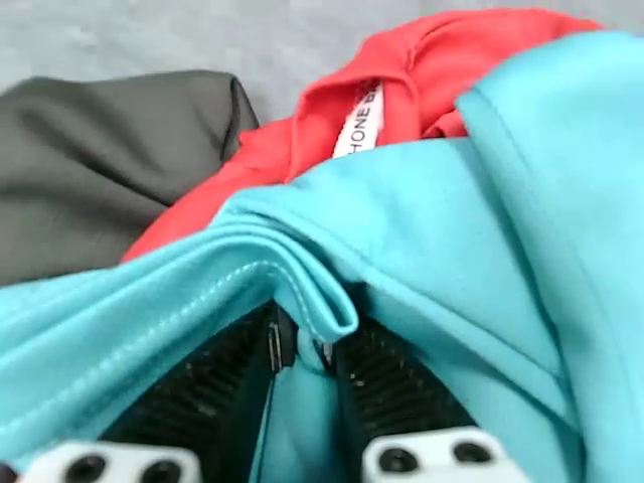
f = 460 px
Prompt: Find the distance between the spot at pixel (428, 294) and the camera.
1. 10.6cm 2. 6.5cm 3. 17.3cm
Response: 1

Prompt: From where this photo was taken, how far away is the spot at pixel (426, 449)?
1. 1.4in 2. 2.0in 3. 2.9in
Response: 3

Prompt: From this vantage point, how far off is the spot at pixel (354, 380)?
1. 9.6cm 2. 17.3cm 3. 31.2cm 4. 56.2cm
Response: 1

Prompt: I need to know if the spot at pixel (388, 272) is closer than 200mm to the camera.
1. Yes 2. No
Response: 1

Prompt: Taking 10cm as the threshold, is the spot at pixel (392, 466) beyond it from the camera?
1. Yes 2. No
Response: 2

